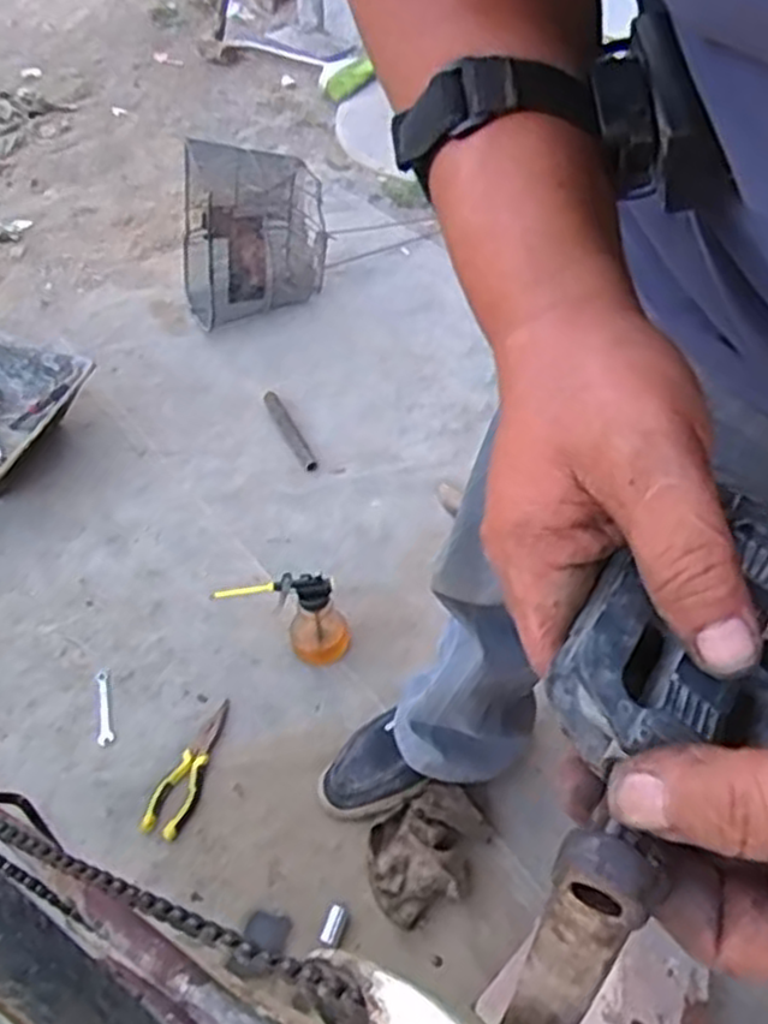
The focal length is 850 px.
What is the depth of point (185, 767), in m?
1.052
